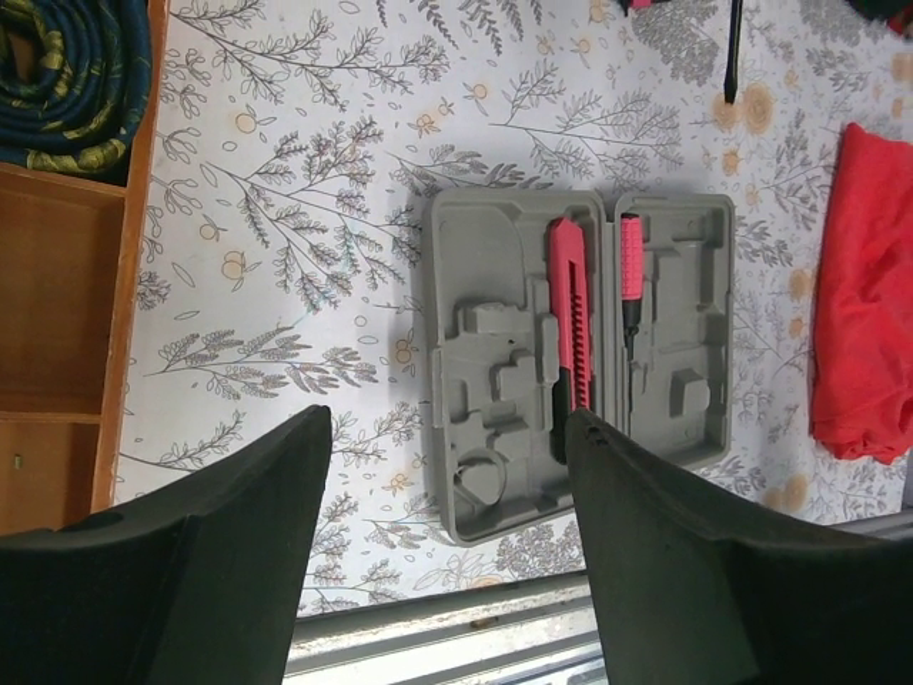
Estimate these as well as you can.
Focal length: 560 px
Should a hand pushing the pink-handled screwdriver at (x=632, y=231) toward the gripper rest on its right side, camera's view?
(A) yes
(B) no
A
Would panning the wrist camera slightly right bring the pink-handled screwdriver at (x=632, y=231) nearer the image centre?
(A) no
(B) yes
B
